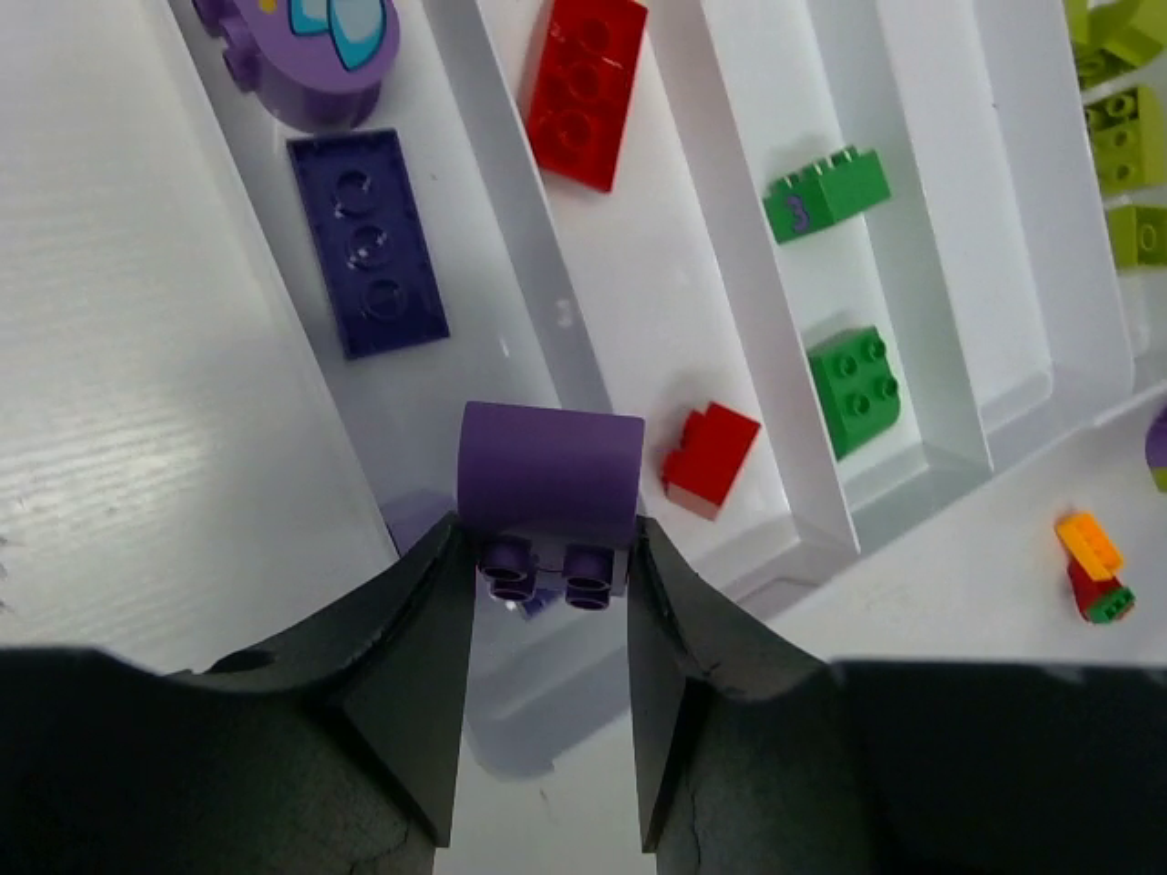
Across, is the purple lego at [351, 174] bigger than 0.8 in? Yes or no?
yes

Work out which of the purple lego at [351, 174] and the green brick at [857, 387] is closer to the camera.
the purple lego

